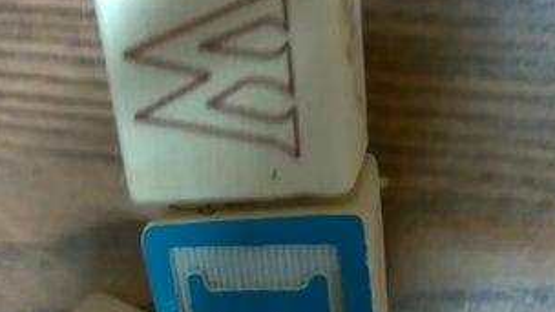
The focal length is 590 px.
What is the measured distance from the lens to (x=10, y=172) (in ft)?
0.377

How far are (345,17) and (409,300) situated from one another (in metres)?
0.056

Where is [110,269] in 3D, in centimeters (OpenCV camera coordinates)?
(-3.3, 2.3, 11.6)

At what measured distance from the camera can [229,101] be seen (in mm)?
71

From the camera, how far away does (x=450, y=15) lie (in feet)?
0.305

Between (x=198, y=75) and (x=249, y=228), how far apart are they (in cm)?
2.0

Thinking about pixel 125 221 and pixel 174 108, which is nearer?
pixel 174 108

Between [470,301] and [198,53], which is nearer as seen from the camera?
[198,53]

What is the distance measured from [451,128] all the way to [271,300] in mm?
43

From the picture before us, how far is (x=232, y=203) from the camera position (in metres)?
0.077

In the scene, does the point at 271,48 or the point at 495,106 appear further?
the point at 495,106

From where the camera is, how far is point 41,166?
0.372 feet

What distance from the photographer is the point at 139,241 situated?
0.371 ft

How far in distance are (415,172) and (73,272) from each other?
7.0cm

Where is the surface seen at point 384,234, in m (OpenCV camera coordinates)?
(0.019, 0.014, 0.104)

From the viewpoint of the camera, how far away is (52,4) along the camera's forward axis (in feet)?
0.344

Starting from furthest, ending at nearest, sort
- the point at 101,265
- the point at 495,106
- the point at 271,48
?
1. the point at 101,265
2. the point at 495,106
3. the point at 271,48

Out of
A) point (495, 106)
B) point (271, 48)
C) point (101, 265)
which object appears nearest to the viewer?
point (271, 48)

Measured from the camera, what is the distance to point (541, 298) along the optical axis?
0.101m

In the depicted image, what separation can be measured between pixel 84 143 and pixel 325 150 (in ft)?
0.188

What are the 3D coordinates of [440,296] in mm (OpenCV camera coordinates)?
(29, 25, 104)

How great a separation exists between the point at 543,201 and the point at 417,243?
0.022 meters

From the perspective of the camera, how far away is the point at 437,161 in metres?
0.099
